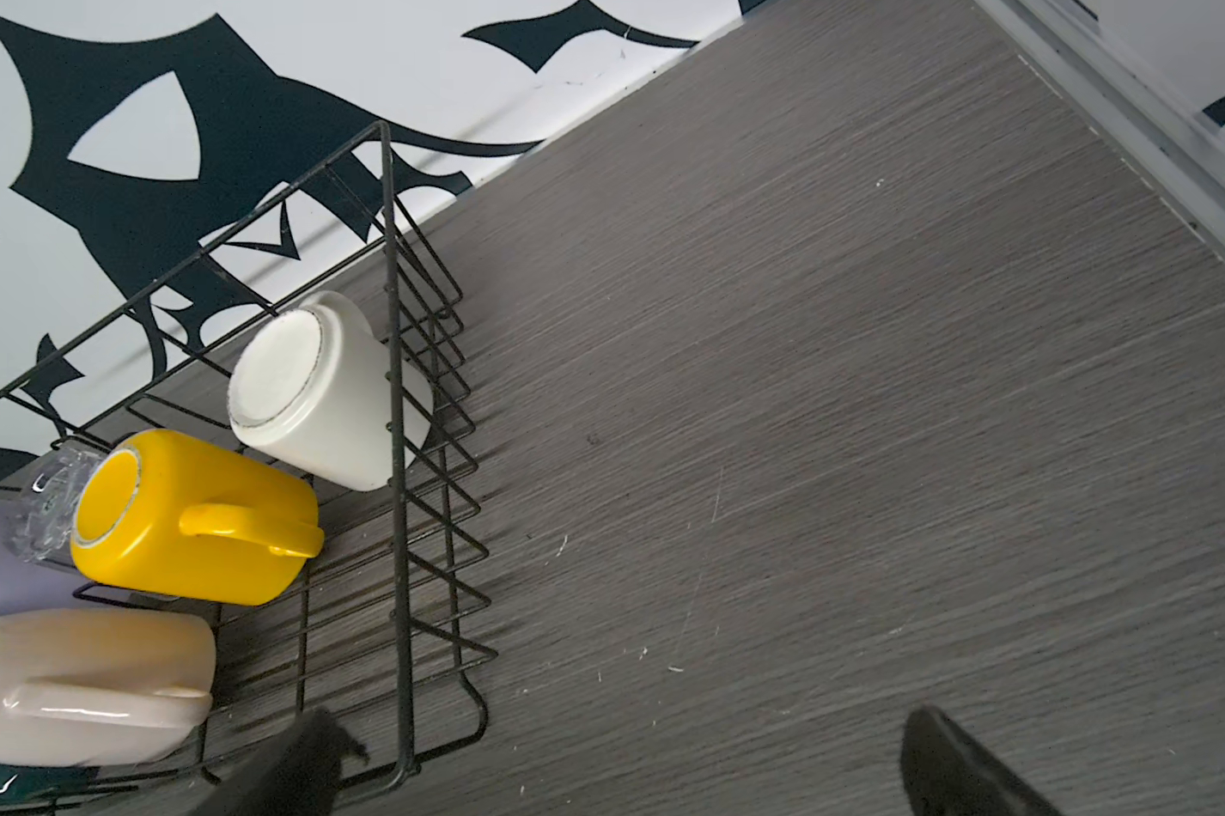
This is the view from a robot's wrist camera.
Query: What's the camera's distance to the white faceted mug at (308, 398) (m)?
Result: approximately 0.300 metres
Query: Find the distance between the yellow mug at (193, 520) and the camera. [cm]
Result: approximately 29.7 centimetres
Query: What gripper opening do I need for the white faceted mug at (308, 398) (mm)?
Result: approximately 87 millimetres
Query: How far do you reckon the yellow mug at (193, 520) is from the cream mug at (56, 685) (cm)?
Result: approximately 10.1 centimetres
